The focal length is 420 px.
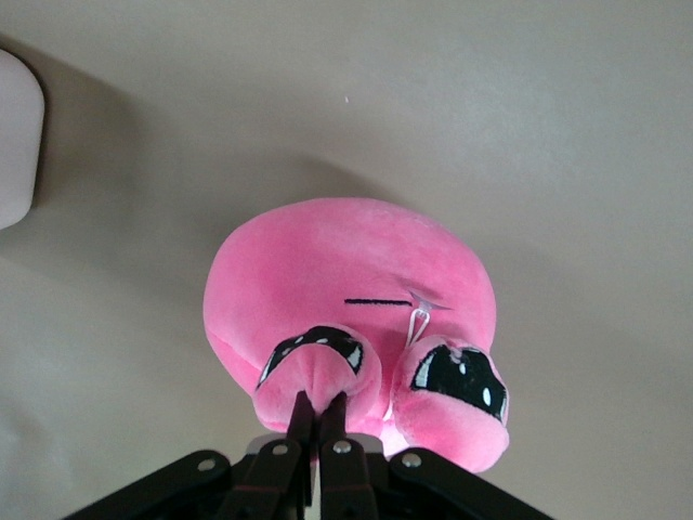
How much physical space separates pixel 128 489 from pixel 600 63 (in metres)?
0.46

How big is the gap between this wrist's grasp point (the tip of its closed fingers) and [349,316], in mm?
51

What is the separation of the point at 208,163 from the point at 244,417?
338 mm

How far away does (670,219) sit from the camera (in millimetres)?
417

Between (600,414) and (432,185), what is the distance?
1.136ft

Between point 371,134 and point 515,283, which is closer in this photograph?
point 371,134

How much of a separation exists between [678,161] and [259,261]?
41.6cm

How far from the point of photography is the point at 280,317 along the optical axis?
203 mm

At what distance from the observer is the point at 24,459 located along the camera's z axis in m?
0.65

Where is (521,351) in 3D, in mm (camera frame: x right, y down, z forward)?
(200, 104, 485)

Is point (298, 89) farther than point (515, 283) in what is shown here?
No

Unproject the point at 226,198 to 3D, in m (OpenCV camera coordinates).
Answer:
(-0.136, -0.070, 0.467)

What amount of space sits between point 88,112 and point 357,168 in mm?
301

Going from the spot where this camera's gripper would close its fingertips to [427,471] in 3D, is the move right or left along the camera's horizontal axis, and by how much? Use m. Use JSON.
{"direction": "right", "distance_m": 0.030}

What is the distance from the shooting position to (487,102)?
0.40 meters

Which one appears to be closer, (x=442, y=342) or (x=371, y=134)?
(x=442, y=342)

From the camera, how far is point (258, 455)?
0.376 feet

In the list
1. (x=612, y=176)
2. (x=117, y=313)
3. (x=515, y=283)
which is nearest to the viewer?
(x=612, y=176)

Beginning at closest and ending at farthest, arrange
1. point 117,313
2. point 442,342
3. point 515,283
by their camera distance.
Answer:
point 442,342 < point 515,283 < point 117,313

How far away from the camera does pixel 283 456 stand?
0.11 m

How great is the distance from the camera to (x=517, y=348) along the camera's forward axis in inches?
19.08

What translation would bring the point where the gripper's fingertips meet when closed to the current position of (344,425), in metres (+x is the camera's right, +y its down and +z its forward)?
(0.009, -0.007, -0.029)

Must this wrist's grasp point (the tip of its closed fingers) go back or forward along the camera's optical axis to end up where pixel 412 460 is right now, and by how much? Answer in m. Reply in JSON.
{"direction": "back", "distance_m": 0.056}

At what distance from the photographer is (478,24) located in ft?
1.25

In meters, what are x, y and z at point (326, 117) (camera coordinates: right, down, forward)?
(-0.023, -0.147, 0.425)

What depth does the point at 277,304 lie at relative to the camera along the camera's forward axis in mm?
206

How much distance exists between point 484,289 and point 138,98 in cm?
41.2
